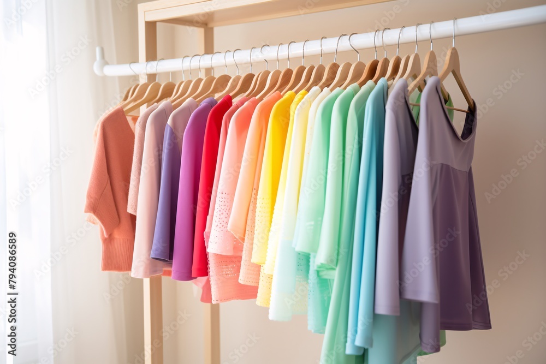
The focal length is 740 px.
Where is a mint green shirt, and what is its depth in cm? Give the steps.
Pixel: (334, 186)
Edge pixels: (325, 276), (351, 85)
Apparent size = √((351 - 325)² + (276 - 85)²) = 193 px
Actual size ≈ 47.7 cm
Distance = focal length · actual size / apparent size = 740 · 47.7 / 193 = 182.9 cm
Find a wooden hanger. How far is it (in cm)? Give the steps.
Pixel: (456, 71)
Edge pixels: (453, 19), (466, 112)
Apparent size = √((466 - 453)² + (112 - 19)²) = 94 px
Actual size ≈ 24.9 cm
Distance = focal length · actual size / apparent size = 740 · 24.9 / 94 = 196.0 cm
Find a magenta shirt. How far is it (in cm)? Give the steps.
Pixel: (190, 190)
Edge pixels: (178, 279), (205, 100)
Apparent size = √((205 - 178)² + (279 - 100)²) = 181 px
Actual size ≈ 50.5 cm
Distance = focal length · actual size / apparent size = 740 · 50.5 / 181 = 206.5 cm
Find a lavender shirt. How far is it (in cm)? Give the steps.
Pixel: (443, 227)
Edge pixels: (437, 77), (439, 350)
Apparent size = √((439 - 437)² + (350 - 77)²) = 273 px
Actual size ≈ 68.4 cm
Distance = focal length · actual size / apparent size = 740 · 68.4 / 273 = 185.4 cm
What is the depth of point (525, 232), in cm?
230.8
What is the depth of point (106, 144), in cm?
219.0
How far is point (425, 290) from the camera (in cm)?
170.8
